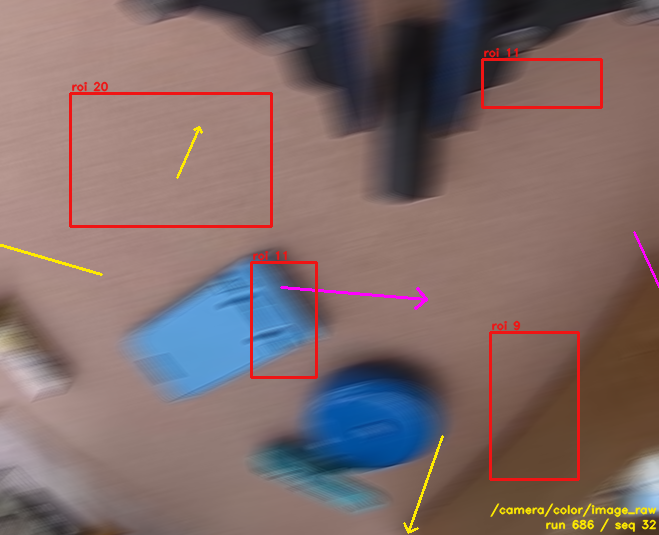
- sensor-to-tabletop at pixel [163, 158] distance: 0.139 m
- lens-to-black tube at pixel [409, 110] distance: 0.111 m
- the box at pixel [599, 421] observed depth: 0.116 m
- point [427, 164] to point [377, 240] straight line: 0.033 m
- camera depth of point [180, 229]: 0.149 m
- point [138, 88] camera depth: 0.130 m
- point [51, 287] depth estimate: 0.168 m
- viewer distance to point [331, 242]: 0.144 m
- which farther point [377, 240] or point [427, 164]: Point [377, 240]
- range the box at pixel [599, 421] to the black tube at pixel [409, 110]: 0.119 m
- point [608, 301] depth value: 0.141 m
